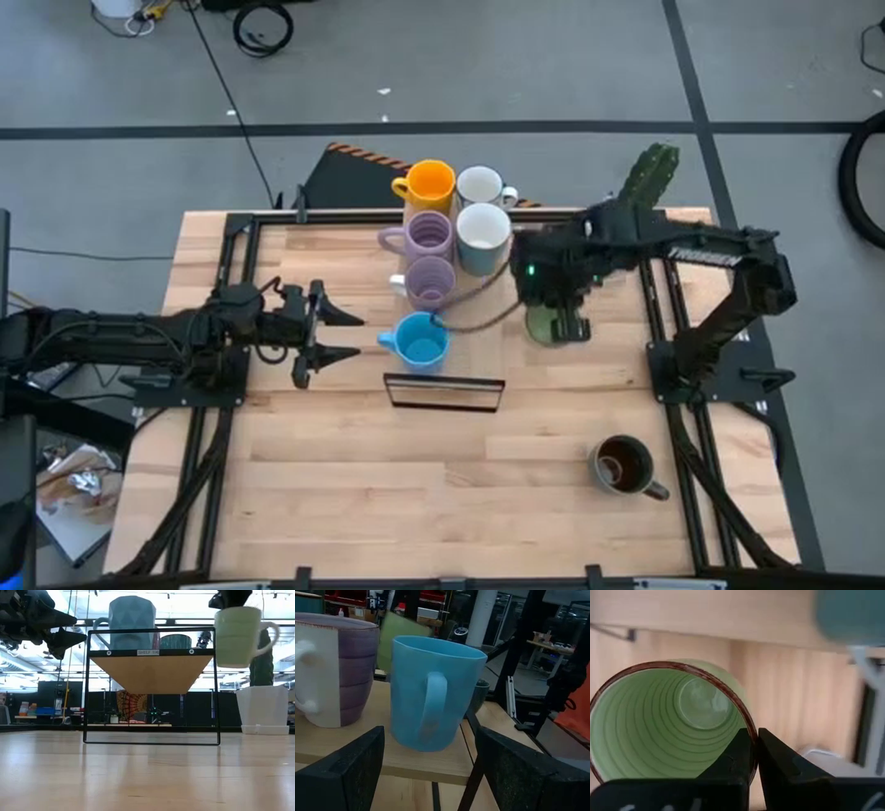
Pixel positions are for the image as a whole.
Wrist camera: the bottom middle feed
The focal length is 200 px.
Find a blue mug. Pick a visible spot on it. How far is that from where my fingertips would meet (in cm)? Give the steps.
Where the fingertips would meet: at (434, 737), depth: about 11.0 cm
Blue mug: at (432, 690), depth: about 13.8 cm
Forward = object depth - fingertip depth = 13.8 - 11.0 = 2.8 cm
Right of the fingertips: about 0.1 cm
Down from the fingertips: about -2.7 cm
Total distance = sqrt(forward^2 + right^2 + down^2) = sqrt(2.8^2 + 0.1^2 + (-2.7)^2) = 3.9 cm
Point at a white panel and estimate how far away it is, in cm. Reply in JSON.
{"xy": [325, 667], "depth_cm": 16.3}
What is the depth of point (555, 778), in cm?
5.7
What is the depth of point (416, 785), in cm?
33.4
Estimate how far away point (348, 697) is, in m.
0.187
